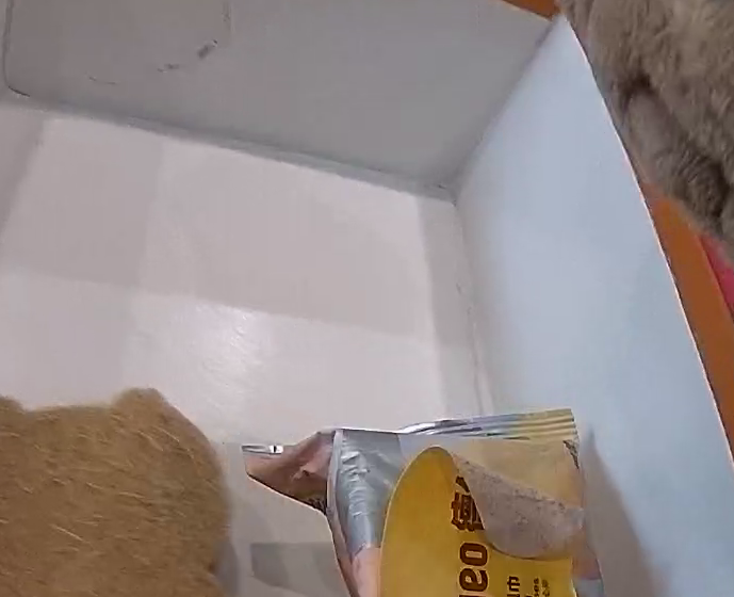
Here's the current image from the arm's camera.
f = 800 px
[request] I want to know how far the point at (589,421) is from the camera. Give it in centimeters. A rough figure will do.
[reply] 22 centimetres
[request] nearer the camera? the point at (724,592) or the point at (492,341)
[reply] the point at (724,592)
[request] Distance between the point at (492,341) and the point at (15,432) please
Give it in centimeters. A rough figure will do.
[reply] 17 centimetres
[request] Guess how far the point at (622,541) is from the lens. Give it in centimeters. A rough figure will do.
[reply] 20 centimetres
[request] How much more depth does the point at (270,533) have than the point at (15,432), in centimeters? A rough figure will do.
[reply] 4 centimetres
